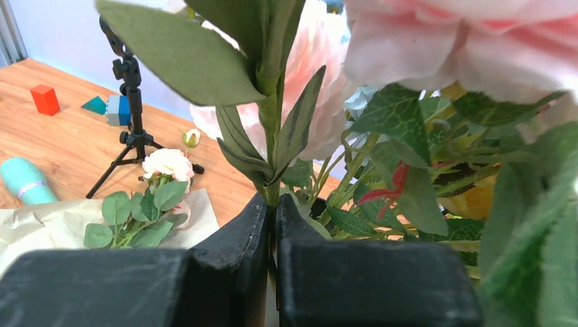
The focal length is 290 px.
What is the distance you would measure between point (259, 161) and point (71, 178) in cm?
51.0

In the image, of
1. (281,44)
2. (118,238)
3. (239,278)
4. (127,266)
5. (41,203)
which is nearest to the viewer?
(127,266)

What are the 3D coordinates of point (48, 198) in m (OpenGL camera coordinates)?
(-0.336, -0.052, -0.409)

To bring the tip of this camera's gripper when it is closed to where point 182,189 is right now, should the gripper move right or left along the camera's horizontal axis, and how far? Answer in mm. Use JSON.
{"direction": "left", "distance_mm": 142}

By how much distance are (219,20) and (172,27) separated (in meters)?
0.013

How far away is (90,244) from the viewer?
0.360m

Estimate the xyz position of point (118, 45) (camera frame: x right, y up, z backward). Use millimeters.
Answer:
(-220, 153, -380)

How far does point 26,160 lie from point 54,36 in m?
0.350

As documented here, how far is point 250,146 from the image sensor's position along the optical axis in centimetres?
10.2

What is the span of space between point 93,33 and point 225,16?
693 millimetres

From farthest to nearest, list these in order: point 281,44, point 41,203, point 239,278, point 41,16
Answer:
point 41,16
point 41,203
point 281,44
point 239,278

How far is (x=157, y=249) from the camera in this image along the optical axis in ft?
0.115

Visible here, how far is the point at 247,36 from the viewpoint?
0.245 feet

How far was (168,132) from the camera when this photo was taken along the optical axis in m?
0.618

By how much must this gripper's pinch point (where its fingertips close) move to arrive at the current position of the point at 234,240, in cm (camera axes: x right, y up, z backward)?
(-0.9, -0.5, 6.6)

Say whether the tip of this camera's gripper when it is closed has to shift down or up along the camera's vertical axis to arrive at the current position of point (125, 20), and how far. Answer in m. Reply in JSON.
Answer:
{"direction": "up", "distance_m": 0.046}

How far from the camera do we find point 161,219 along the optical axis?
1.350ft

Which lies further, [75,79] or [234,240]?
[75,79]

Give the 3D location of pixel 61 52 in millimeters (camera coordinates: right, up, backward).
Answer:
(-505, 247, -652)

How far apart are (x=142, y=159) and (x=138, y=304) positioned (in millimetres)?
553

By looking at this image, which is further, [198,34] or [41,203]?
[41,203]

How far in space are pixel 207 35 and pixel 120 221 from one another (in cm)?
38.5

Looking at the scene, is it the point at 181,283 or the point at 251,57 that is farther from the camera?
the point at 251,57

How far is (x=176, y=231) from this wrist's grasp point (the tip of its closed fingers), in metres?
0.363

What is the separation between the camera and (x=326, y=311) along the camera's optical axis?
0.030m

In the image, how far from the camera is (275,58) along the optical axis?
3.10 inches

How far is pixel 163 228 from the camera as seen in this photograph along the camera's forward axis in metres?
0.402
